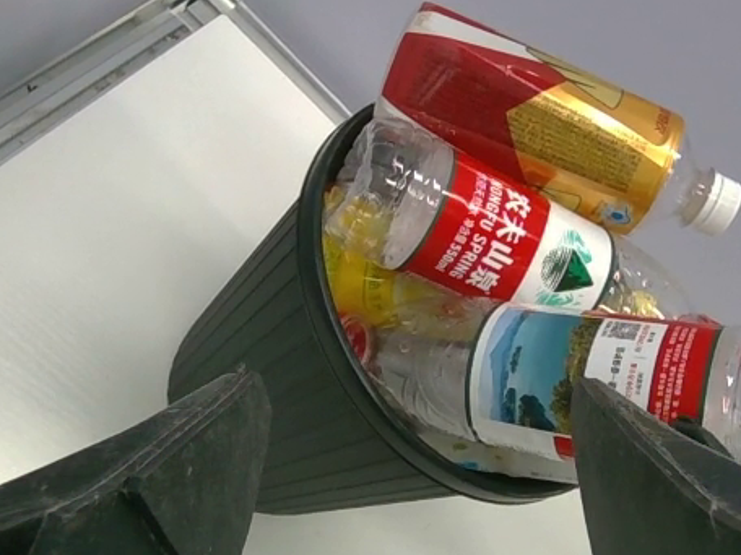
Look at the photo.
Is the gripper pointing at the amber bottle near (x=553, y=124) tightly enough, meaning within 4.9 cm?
no

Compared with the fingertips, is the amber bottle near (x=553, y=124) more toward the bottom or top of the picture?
top

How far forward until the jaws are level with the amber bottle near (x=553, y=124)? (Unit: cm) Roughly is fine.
20 cm

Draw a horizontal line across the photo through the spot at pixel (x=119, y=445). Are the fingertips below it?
no

